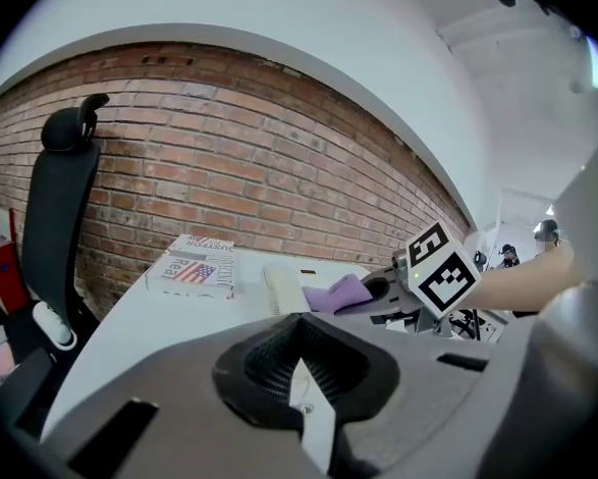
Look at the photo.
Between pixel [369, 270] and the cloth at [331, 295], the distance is 72 cm.
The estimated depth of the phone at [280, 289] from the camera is 23 cm.
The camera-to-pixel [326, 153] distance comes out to 55 cm.
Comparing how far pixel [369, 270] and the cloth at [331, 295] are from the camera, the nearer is the cloth at [331, 295].
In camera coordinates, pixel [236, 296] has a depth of 30 cm.
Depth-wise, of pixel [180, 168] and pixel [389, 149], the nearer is pixel [180, 168].
